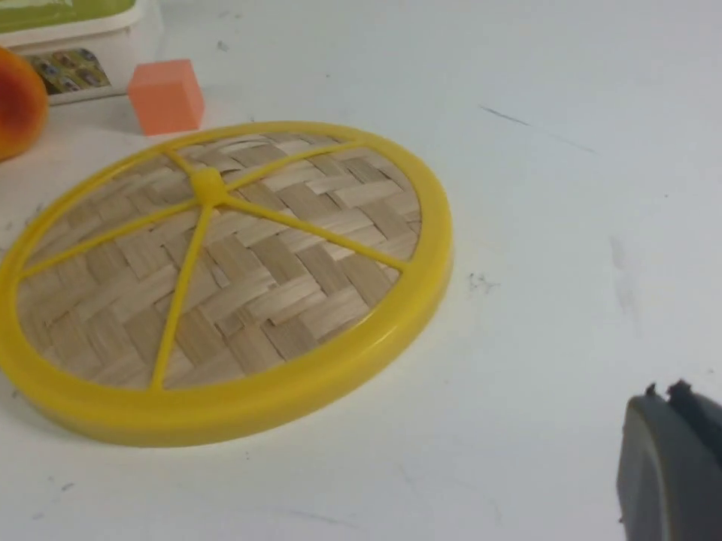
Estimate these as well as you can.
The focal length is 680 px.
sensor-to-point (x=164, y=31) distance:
23 inches
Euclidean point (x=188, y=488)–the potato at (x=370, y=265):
not in this picture
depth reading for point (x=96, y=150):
18 inches
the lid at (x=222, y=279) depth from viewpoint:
12 inches
